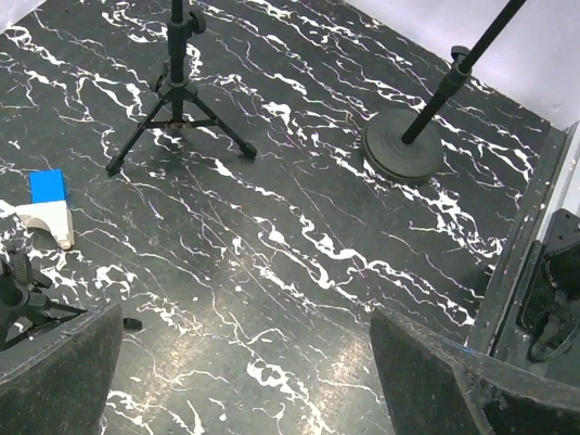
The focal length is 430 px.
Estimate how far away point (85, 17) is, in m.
0.580
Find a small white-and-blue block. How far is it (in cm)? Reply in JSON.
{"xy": [48, 187], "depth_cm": 44.9}
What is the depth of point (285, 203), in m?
0.524
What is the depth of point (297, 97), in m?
0.588
